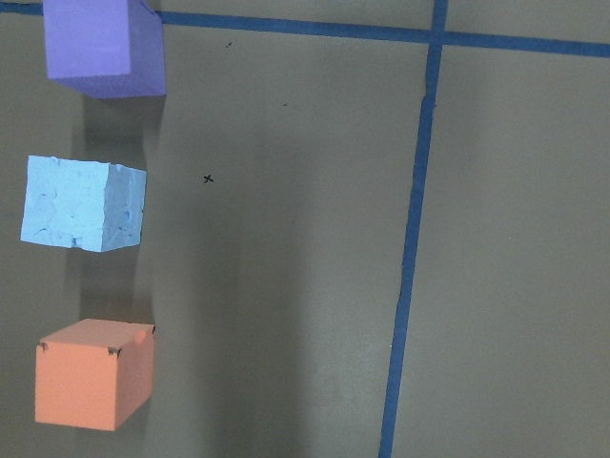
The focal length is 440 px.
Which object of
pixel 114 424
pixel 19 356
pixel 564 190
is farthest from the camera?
pixel 19 356

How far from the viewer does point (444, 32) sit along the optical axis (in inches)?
13.10

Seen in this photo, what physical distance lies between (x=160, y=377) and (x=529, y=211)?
0.324m

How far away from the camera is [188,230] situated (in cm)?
35.8

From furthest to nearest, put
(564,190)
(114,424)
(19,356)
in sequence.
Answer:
1. (19,356)
2. (564,190)
3. (114,424)

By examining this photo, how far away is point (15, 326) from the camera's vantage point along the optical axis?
0.376 m

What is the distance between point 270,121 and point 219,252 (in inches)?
4.41

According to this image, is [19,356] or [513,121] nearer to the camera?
[513,121]

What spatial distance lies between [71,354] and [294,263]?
0.561ft

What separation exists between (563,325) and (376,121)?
0.699 feet

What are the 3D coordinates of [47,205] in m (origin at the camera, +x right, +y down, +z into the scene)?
(-0.180, -0.015, 0.305)

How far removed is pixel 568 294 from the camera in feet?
1.105

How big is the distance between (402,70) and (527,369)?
25.1 cm

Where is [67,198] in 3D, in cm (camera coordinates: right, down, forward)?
(-16.5, -2.0, 30.4)

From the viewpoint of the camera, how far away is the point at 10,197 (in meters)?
0.370

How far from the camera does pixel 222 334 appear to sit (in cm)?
36.1

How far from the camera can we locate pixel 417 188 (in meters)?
0.341

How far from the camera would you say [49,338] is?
1.024 ft

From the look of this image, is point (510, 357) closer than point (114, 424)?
No

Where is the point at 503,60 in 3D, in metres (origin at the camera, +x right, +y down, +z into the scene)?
(0.148, -0.125, 0.330)

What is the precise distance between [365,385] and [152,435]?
0.604 feet

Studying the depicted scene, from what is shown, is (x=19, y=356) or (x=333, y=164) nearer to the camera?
(x=333, y=164)

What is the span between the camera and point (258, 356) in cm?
35.9
